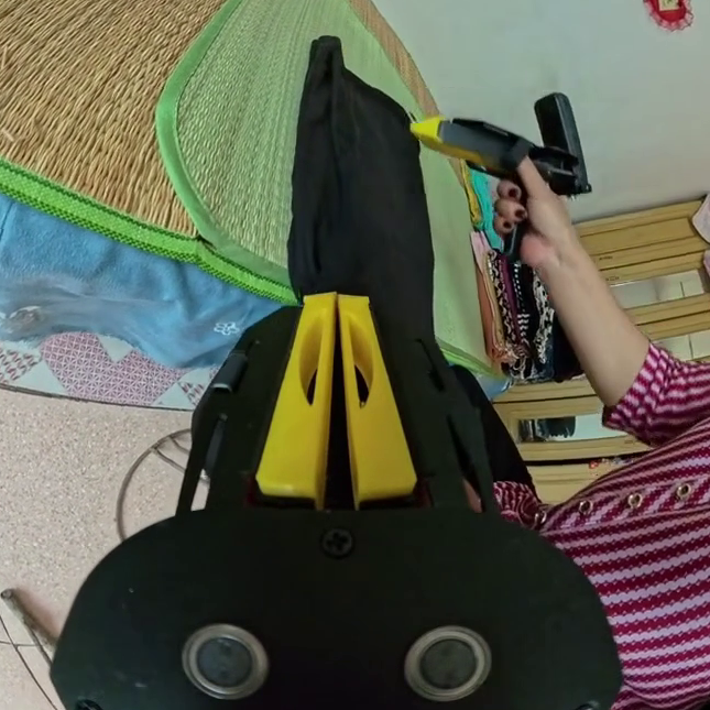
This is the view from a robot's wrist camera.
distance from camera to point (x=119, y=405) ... 83 cm
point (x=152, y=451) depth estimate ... 91 cm
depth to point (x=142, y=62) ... 17 cm
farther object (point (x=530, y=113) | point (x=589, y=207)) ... point (x=589, y=207)
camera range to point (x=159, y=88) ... 20 cm
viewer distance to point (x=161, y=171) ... 21 cm
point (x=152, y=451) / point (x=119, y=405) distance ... 20 cm
